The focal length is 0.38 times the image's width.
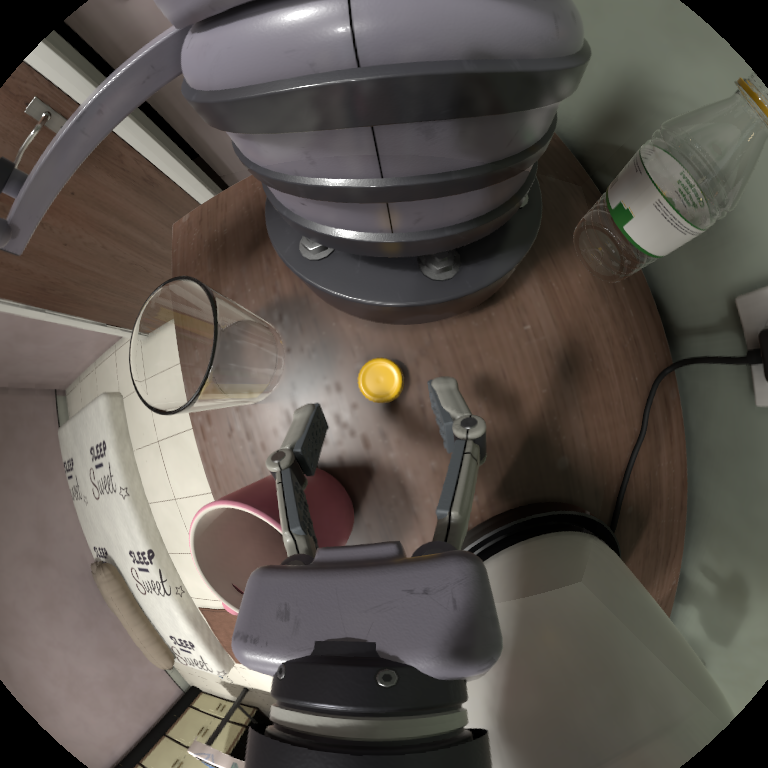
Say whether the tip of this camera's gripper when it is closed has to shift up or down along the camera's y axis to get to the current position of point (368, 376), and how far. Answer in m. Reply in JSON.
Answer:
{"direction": "up", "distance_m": 0.021}

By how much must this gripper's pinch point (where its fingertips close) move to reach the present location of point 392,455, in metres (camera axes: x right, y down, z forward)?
(0.010, 0.035, 0.077)

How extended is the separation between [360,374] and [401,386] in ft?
0.094

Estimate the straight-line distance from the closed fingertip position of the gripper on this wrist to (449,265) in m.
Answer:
0.094

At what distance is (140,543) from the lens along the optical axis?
0.983 meters

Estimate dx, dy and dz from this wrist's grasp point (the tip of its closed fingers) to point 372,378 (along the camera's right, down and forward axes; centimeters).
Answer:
(-0.4, -2.0, 6.7)

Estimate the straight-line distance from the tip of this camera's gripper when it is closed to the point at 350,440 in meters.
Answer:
0.087

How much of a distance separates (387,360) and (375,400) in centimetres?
2.8

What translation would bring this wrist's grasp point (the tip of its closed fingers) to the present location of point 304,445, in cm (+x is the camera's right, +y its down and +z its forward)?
(-2.8, 0.9, -1.7)

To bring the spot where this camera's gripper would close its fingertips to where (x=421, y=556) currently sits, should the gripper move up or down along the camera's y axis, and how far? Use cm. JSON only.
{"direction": "down", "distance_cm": 2.0}

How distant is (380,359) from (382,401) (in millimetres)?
28

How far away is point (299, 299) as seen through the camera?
0.715ft

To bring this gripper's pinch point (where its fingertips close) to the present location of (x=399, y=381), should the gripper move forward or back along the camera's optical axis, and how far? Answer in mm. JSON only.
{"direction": "forward", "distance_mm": 65}

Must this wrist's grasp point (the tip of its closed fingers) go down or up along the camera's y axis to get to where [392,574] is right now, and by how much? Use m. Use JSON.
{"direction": "down", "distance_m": 0.021}

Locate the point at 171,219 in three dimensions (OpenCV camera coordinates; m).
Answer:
(-0.627, -0.485, 0.604)

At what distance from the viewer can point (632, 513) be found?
0.177 meters

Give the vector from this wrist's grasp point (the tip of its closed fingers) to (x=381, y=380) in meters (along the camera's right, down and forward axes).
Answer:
(0.002, -0.018, 0.067)

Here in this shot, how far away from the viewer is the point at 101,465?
3.359 feet

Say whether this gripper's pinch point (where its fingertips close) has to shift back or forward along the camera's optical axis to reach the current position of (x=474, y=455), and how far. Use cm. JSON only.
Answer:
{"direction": "back", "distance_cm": 4.0}

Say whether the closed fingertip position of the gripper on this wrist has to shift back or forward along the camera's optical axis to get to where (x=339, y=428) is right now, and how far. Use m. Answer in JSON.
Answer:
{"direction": "forward", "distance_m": 0.082}
